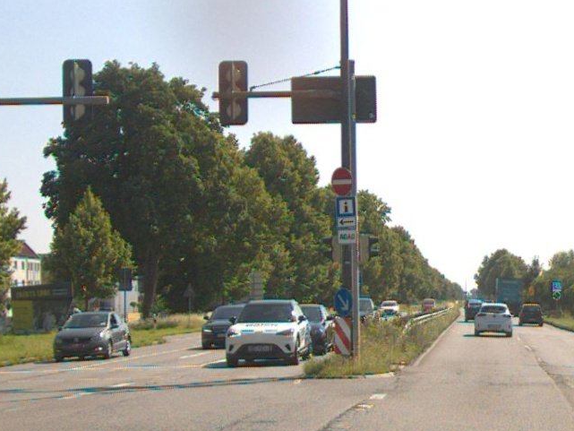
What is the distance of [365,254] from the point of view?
3237 centimetres

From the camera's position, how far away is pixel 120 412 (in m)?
21.2

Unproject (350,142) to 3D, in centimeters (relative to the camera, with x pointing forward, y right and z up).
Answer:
(3154, 138, 151)

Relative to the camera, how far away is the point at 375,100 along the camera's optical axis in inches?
1291

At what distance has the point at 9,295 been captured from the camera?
81.2 metres

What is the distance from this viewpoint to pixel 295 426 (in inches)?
677

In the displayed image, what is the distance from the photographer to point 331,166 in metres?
31.3

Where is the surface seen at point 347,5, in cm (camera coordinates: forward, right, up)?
(3157, 133, 430)

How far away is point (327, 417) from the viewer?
18.6 meters

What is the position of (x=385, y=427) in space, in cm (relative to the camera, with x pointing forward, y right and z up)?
(1702, 115, -238)

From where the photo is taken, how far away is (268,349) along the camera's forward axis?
3668cm

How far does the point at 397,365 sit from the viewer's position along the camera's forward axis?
31816 millimetres
